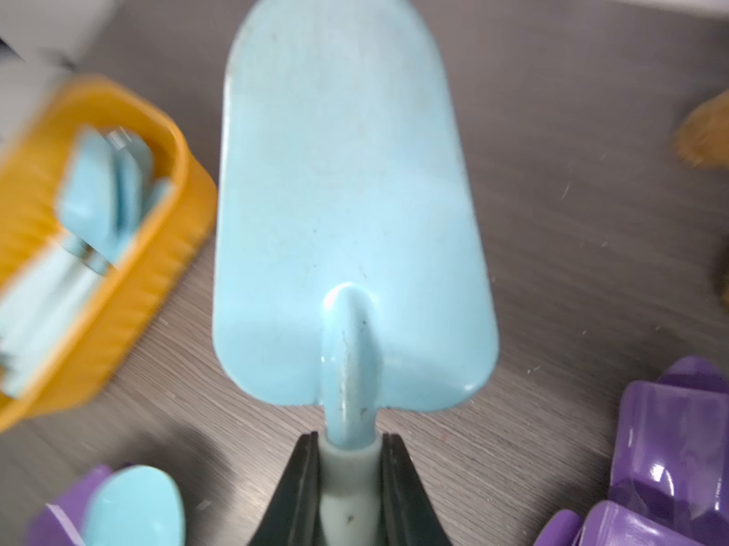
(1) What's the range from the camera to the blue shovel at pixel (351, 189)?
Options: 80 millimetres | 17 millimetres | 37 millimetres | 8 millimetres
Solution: 80 millimetres
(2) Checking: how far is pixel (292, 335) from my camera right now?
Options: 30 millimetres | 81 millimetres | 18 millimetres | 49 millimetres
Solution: 81 millimetres
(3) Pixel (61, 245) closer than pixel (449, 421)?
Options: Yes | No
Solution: No
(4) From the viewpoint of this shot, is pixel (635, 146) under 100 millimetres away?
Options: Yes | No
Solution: No
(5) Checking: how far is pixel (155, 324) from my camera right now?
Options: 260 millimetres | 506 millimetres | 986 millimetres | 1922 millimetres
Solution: 260 millimetres
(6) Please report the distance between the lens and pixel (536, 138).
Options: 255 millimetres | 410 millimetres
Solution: 255 millimetres
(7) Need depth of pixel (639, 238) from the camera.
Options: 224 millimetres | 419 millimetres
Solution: 224 millimetres
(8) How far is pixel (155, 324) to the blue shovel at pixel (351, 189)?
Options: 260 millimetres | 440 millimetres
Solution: 260 millimetres
